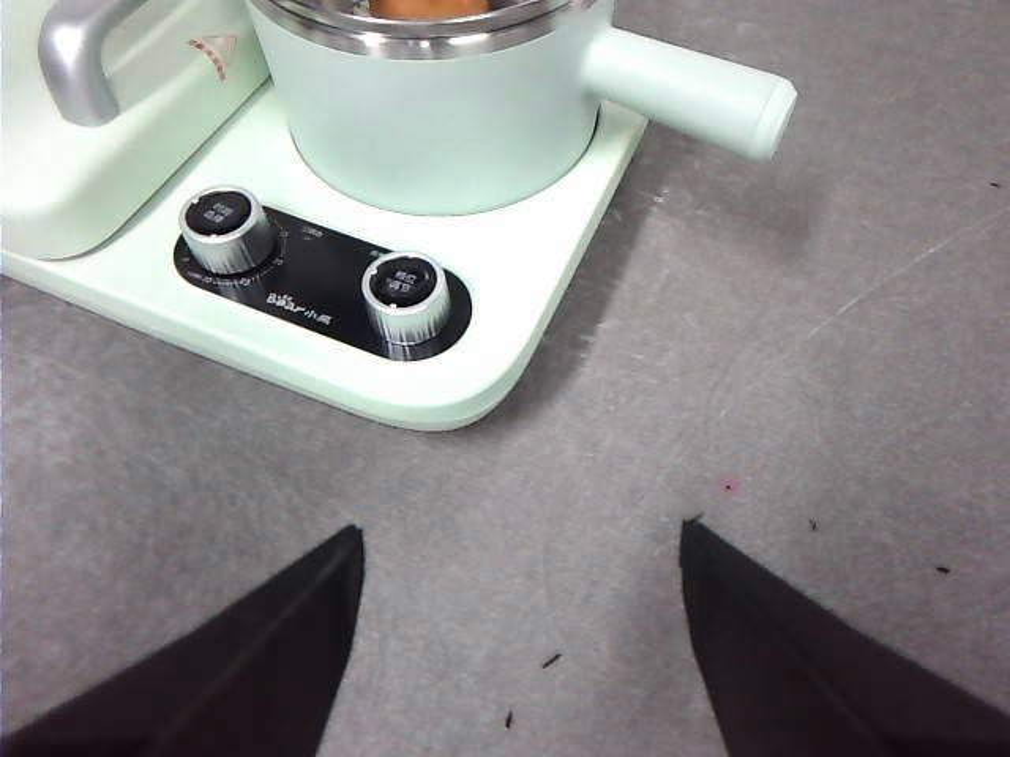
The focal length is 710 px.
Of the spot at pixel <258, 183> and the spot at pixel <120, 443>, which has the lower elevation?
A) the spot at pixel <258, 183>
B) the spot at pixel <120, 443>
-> B) the spot at pixel <120, 443>
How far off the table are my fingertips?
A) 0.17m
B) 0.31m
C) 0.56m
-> A) 0.17m
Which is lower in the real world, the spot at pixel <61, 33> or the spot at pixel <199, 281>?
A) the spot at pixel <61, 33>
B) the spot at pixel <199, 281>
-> B) the spot at pixel <199, 281>
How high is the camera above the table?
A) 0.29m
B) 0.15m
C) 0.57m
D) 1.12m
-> A) 0.29m
